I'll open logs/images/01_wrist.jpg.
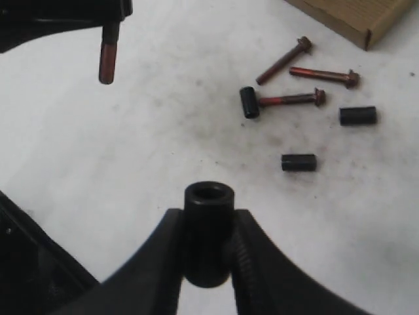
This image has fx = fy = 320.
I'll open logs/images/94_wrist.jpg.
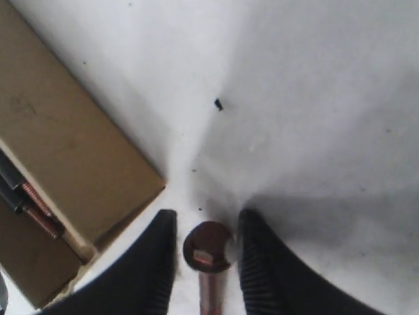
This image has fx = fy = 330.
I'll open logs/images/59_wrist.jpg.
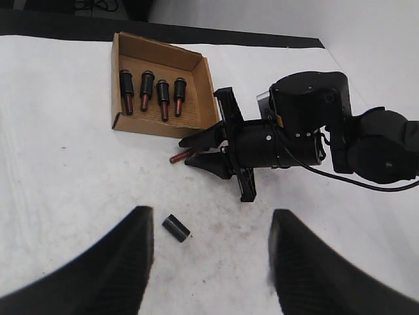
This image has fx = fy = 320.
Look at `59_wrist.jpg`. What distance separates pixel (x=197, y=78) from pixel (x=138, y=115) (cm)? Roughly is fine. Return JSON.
{"value_cm": 14}

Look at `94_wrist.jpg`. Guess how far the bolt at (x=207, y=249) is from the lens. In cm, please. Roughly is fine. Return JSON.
{"value_cm": 12}

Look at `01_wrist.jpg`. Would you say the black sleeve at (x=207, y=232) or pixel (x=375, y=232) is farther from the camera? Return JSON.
{"value": "pixel (x=375, y=232)"}

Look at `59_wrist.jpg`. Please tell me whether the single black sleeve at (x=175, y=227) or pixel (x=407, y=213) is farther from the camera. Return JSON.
{"value": "pixel (x=407, y=213)"}

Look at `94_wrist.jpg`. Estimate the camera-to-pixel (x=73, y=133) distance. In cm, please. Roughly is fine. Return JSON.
{"value_cm": 13}

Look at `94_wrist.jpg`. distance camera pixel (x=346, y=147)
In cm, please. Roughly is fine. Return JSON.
{"value_cm": 9}

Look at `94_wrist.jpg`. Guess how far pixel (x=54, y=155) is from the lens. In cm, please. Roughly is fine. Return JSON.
{"value_cm": 12}

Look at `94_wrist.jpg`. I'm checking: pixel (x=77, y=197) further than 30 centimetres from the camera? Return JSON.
{"value": false}

